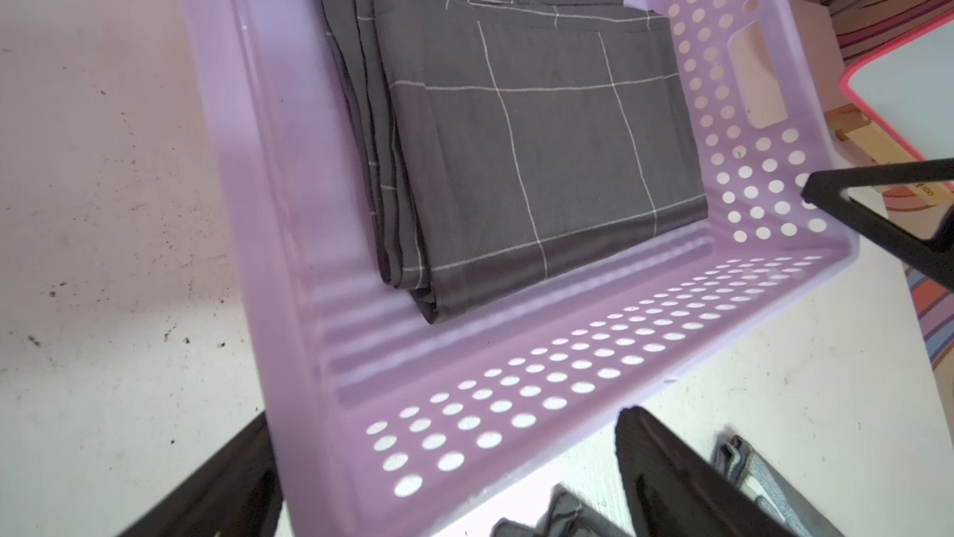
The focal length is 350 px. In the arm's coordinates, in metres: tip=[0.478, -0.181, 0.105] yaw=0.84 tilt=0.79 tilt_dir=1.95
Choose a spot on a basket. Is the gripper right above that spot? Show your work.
Basket: at (371, 380)
Going straight down, the gripper lands at: (383, 377)
Offset right in the picture ≈ -0.006 m
Offset up in the picture ≈ 0.000 m
Picture right, in the arm's axes = (cos(yaw), sin(yaw)) = (cos(0.84), sin(0.84)) = (0.667, 0.745)
Picture up, in the arm's axes = (-sin(yaw), cos(yaw)) = (-0.745, 0.667)
Move = offset right · picture right + offset up · picture up = -0.006 · (0.667, 0.745) + 0.000 · (-0.745, 0.667) = (-0.004, -0.004) m
Goal = tip + move = (0.478, -0.181) + (-0.004, -0.004) = (0.474, -0.185) m
Distance to move = √((-0.004)² + (-0.004)²) = 0.006 m
Lined up (within 0.02 m)? 0.006 < 0.02, so yes
